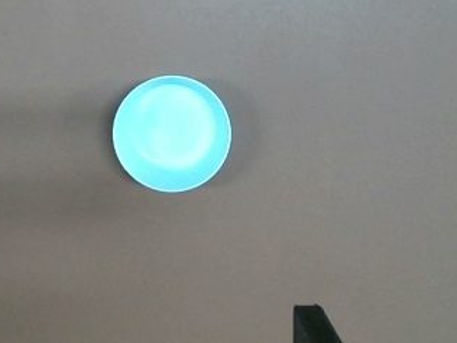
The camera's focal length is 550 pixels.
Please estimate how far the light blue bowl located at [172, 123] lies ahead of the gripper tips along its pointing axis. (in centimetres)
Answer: That'd be 43.5 cm.
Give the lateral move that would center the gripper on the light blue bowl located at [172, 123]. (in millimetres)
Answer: About 19 mm to the right, I think.
